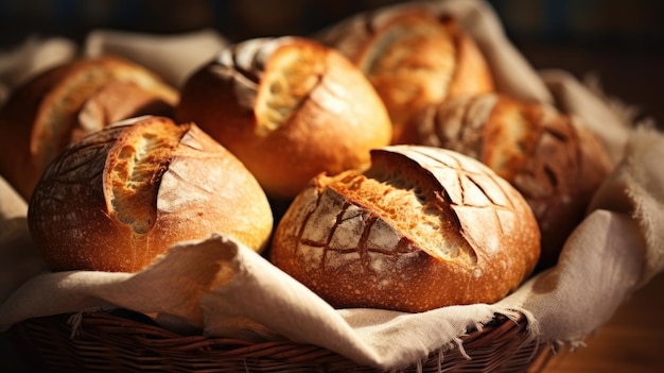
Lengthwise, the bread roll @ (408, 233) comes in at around 11.5cm.
